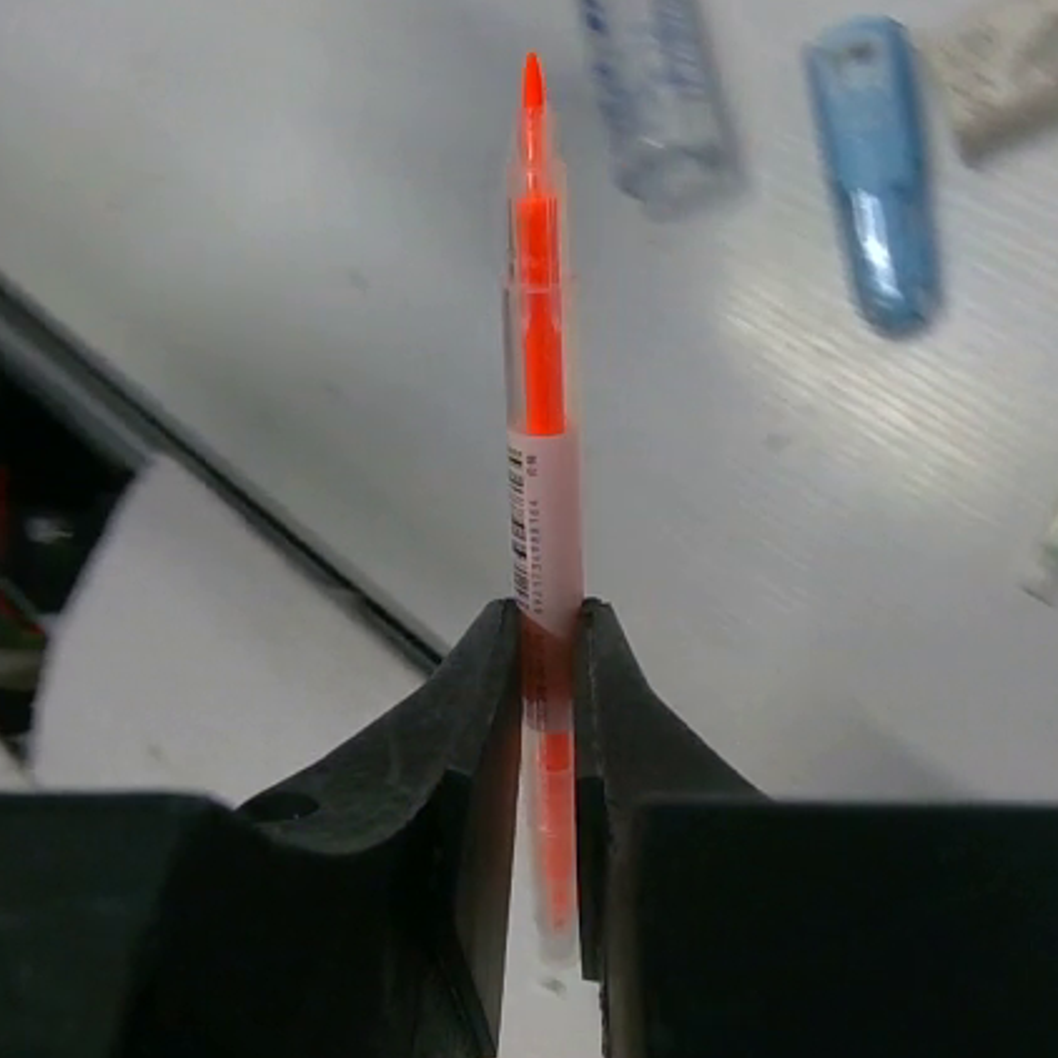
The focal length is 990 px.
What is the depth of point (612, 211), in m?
0.303
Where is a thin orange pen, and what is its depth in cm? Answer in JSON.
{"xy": [547, 510], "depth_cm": 13.2}
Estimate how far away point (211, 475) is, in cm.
36.5
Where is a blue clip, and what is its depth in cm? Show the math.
Position in the image: (858, 63)
Opposite edges: (851, 22), (909, 332)
Apparent size = √((909 − 851)² + (332 − 22)²) = 315 px
Physical size ≈ 8.6 cm
Distance = focal length × physical size / apparent size = 990 × 8.6 / 315 = 27.0 cm
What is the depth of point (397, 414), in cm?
33.1
